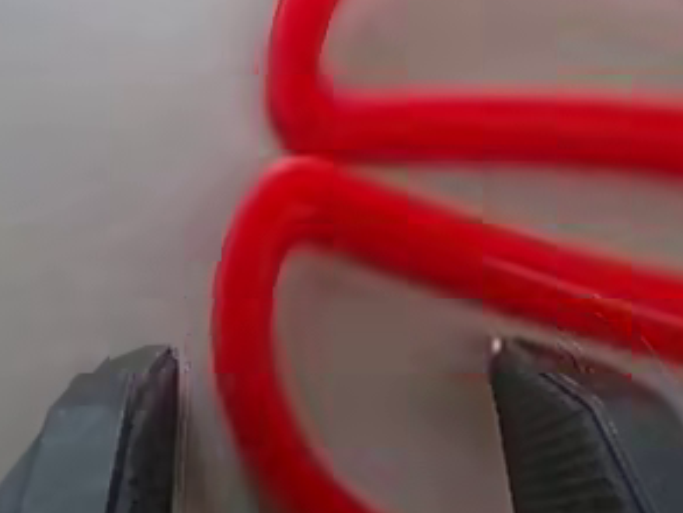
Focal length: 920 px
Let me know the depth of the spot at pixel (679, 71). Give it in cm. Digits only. 12.2
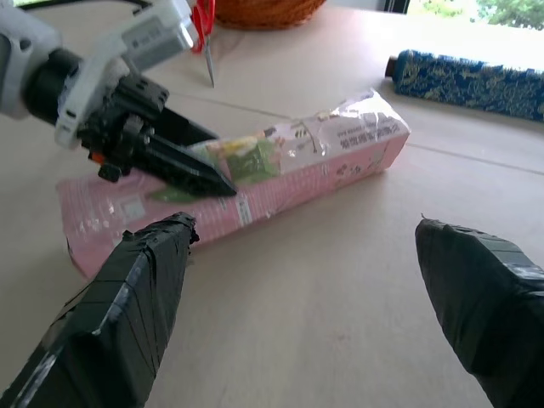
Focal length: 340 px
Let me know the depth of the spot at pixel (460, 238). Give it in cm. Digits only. 7.9
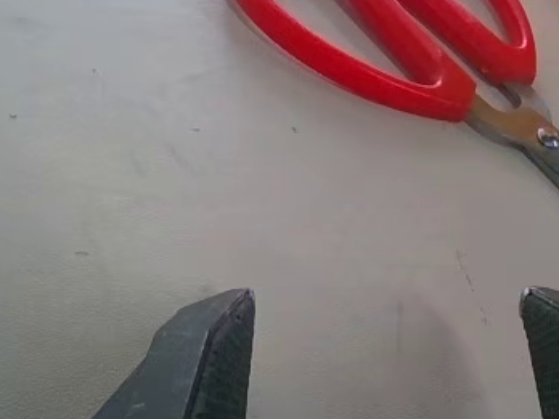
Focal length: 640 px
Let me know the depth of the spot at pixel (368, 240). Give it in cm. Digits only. 12.8
